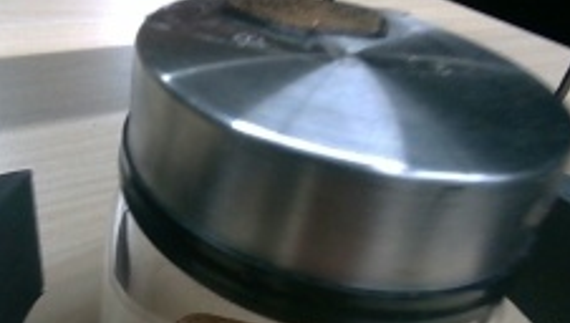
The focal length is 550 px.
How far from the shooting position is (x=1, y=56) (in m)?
0.28

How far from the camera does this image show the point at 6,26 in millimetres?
312

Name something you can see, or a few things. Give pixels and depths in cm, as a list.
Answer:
- steel lid (341,165): 7.0 cm

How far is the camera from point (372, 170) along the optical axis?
72mm

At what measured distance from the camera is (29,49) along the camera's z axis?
292 millimetres

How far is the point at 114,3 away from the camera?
0.38 metres

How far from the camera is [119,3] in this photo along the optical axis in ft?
1.25
